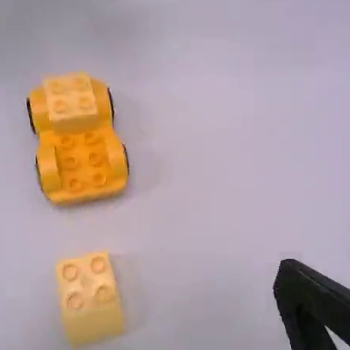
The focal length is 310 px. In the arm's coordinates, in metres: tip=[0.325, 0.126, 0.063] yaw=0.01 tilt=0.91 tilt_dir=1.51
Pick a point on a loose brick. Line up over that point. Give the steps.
Loose brick: at (88, 298)
Where the gripper would land: (120, 295)
Error right in the picture: about -0.018 m
Error up in the picture: about -0.001 m
Picture right, in the arm's axes = (cos(yaw), sin(yaw)) = (cos(0.01), sin(0.01)) = (1.000, 0.010)
Picture up, in the arm's axes = (-sin(yaw), cos(yaw)) = (-0.010, 1.000)
Move = error right * picture right + error up * picture up = -0.018 * (1.000, 0.010) + (-0.001) * (-0.010, 1.000) = (-0.018, -0.001) m
Goal = tip + move = (0.325, 0.126) + (-0.018, -0.001) = (0.307, 0.125) m
Distance to move = sqrt((-0.018)^2 + (-0.001)^2) = 0.018 m
Lined up to begin with (within 0.02 m)? 0.018 < 0.02, so yes
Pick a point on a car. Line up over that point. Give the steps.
Car: at (82, 164)
Where the gripper would land: (120, 295)
Error right in the picture: about -0.026 m
Error up in the picture: about 0.079 m
Picture right, in the arm's axes = (cos(yaw), sin(yaw)) = (cos(0.01), sin(0.01)) = (1.000, 0.010)
Picture up, in the arm's axes = (-sin(yaw), cos(yaw)) = (-0.010, 1.000)
Move = error right * picture right + error up * picture up = -0.026 * (1.000, 0.010) + 0.079 * (-0.010, 1.000) = (-0.027, 0.079) m
Goal = tip + move = (0.325, 0.126) + (-0.027, 0.079) = (0.298, 0.205) m
Distance to move = sqrt((-0.027)^2 + 0.079^2) = 0.083 m
Lined up to begin with (within 0.02 m)? 0.083 >= 0.02, so no
